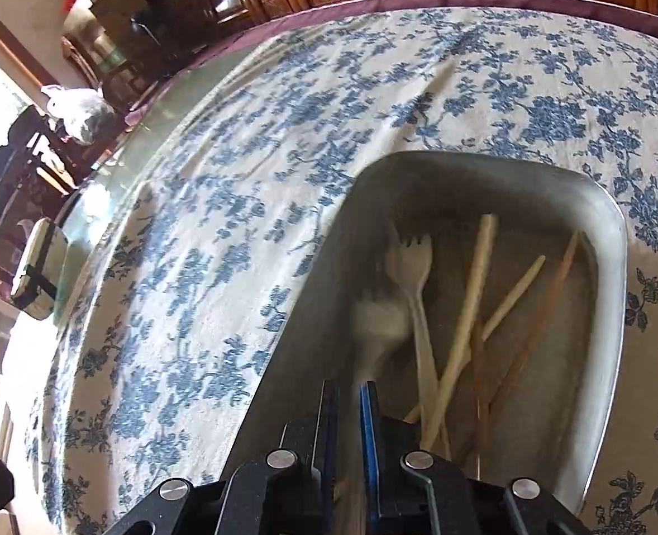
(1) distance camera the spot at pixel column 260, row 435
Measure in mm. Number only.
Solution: 122
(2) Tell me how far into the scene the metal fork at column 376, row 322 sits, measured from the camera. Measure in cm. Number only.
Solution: 16.1
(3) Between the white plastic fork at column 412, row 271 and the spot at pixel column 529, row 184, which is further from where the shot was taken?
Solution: white plastic fork at column 412, row 271
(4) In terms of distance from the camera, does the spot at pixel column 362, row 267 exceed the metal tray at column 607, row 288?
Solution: yes
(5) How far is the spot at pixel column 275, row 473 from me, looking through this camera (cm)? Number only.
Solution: 6.9
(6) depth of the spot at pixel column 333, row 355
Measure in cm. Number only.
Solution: 15.3
